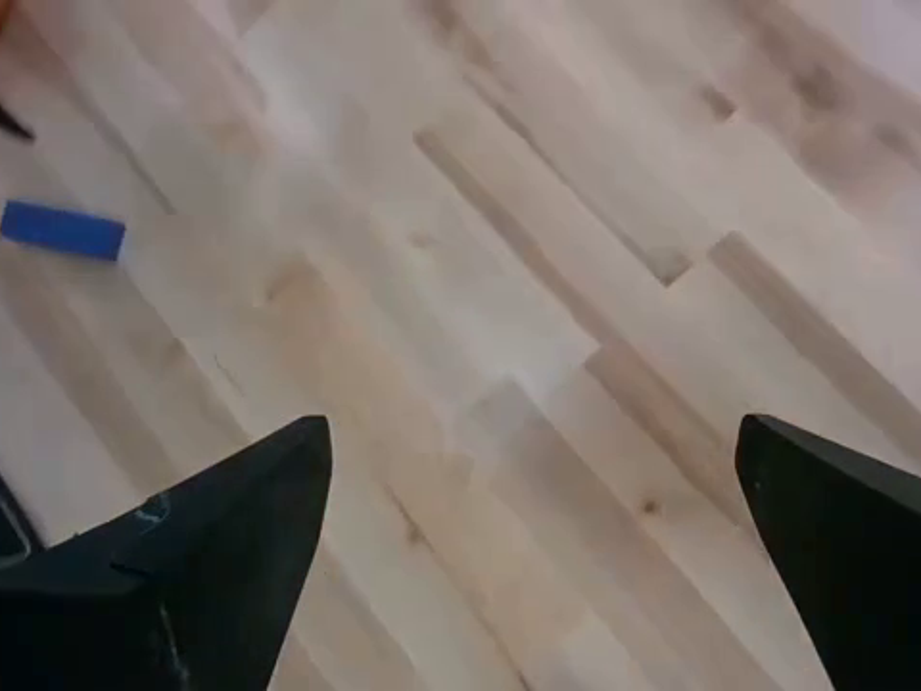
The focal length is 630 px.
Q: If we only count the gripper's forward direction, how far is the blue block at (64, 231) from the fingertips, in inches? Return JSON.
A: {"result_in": 11}
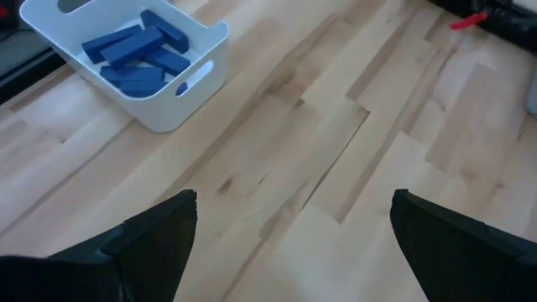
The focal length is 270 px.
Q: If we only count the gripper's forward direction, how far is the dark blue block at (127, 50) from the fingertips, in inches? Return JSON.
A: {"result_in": 10}
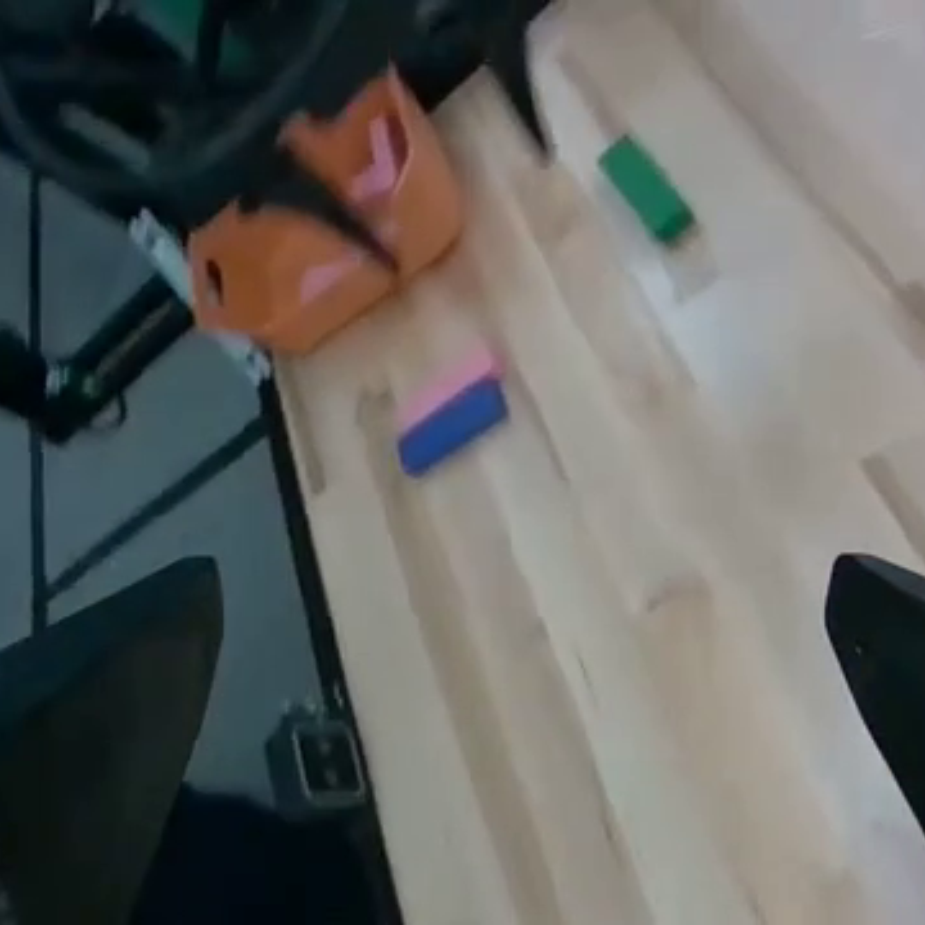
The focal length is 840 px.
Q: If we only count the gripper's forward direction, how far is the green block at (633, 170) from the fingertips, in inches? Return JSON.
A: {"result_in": 17}
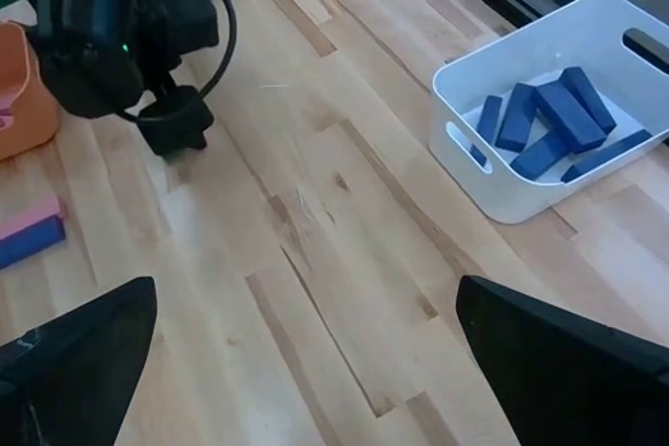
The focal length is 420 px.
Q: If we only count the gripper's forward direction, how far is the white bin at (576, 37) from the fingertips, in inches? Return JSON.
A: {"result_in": 13}
